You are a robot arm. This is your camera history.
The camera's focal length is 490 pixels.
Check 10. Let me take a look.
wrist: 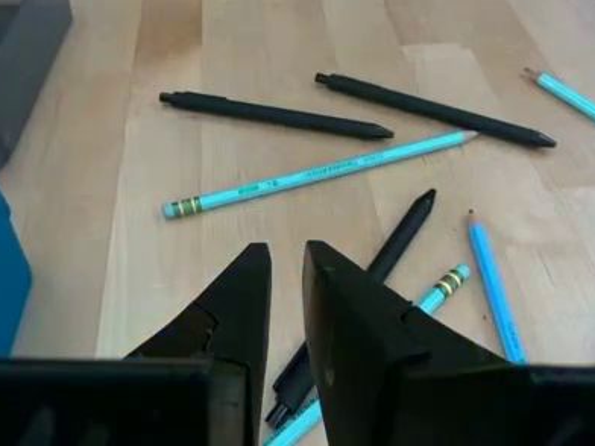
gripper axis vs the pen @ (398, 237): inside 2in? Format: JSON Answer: {"estimate": false}
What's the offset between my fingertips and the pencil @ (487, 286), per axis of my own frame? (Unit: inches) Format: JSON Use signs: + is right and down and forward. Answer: {"right_in": 4.1, "down_in": 2.8, "forward_in": 4.1}
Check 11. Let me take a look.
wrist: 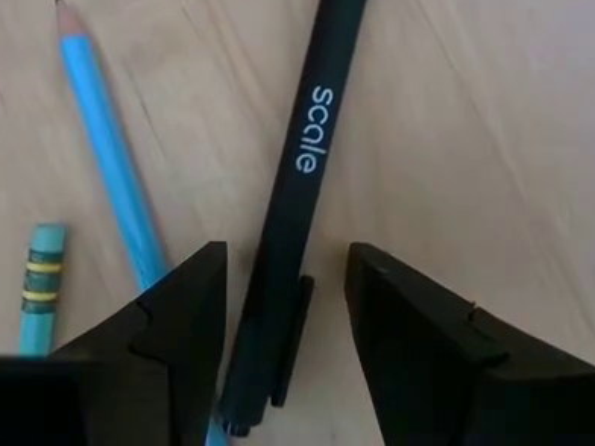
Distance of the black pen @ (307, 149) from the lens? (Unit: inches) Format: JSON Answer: {"estimate_in": 4.1}
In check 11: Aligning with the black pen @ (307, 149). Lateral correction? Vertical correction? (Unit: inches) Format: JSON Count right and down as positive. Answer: {"right_in": 0.1, "down_in": -1.0}
